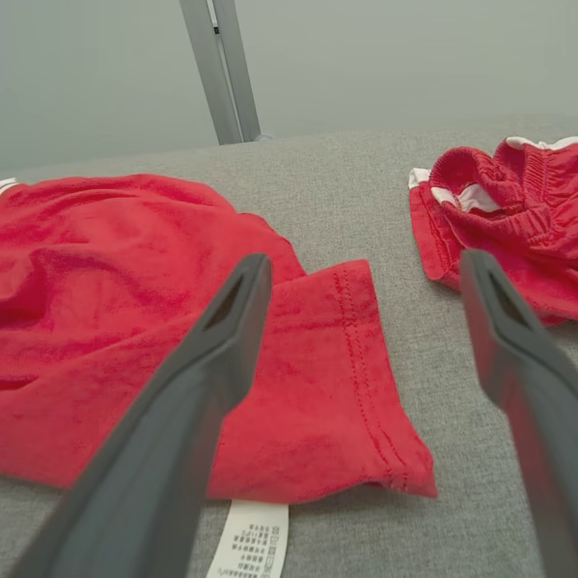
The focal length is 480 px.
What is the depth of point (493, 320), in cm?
8.7
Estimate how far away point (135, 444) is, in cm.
6.4
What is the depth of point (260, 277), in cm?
9.9
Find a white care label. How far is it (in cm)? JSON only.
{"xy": [252, 547], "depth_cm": 17.3}
